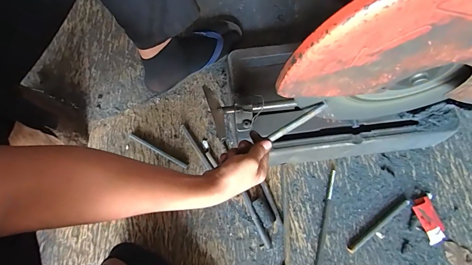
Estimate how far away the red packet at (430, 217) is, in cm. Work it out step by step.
Edges: (418, 198), (439, 242)
True size: about 9.8 cm
Size in pixels = sqrt((439 - 418)^2 + (242 - 198)^2) = 49 px
Focal length: about 290 px
Depth = focal length * true size / size in pixels = 290 * 9.8 / 49 = 58.0 cm
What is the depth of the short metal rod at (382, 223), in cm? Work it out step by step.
Edges: (348, 251), (409, 200)
True size: about 15.8 cm
Size in pixels = sqrt((409 - 348)^2 + (251 - 200)^2) = 80 px
Depth = focal length * true size / size in pixels = 290 * 15.8 / 80 = 57.3 cm
